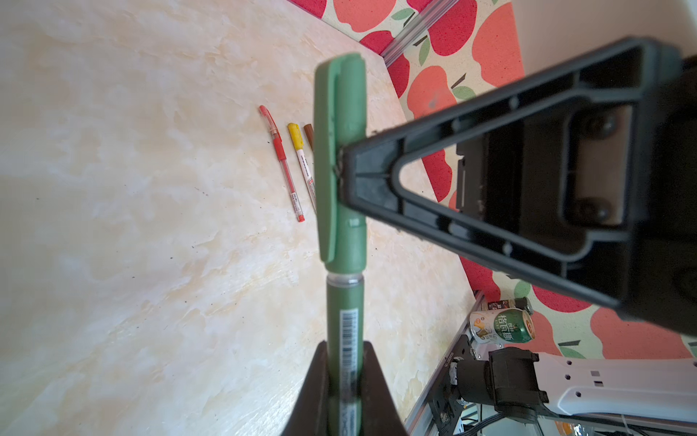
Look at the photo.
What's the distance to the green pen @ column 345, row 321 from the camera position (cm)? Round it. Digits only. 7
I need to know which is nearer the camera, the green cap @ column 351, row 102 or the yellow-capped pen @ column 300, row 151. green cap
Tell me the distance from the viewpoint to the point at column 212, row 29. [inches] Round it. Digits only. 13
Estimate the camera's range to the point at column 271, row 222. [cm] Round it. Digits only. 30
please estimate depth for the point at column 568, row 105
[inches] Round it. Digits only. 3
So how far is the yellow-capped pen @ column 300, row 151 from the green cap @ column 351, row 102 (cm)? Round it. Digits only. 31
